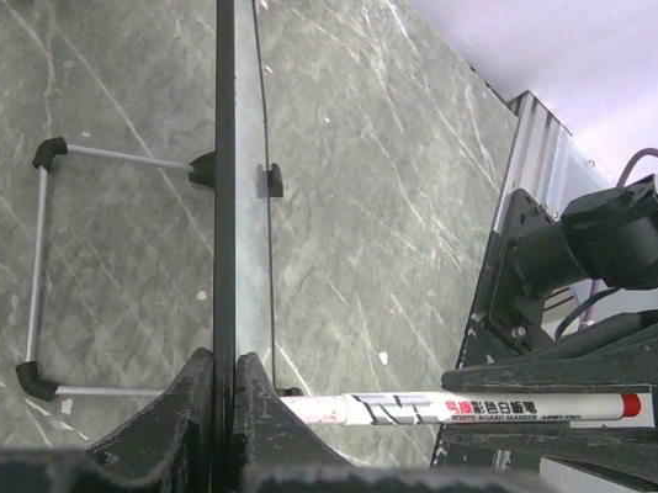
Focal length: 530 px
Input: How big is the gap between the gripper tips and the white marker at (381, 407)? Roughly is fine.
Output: about 2in
